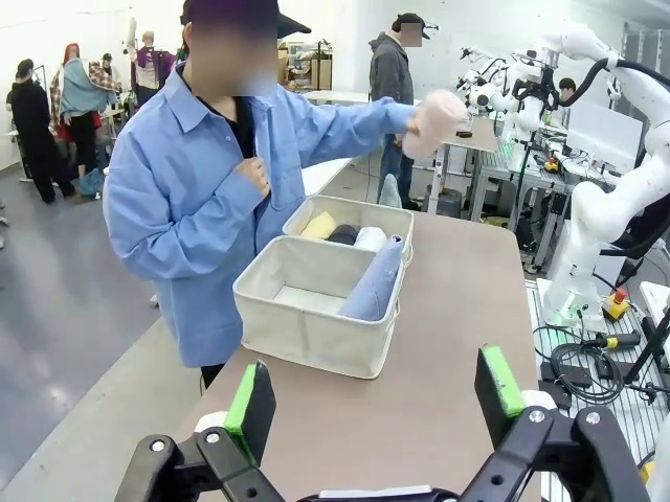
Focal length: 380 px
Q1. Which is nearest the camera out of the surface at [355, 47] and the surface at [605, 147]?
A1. The surface at [605, 147]

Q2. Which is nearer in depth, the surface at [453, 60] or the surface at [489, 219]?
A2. The surface at [489, 219]

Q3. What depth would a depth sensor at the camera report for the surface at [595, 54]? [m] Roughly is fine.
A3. Around 0.8 metres

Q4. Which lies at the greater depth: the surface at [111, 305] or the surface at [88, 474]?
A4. The surface at [111, 305]

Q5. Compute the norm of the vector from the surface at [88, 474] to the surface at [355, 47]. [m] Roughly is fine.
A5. Around 4.3 metres

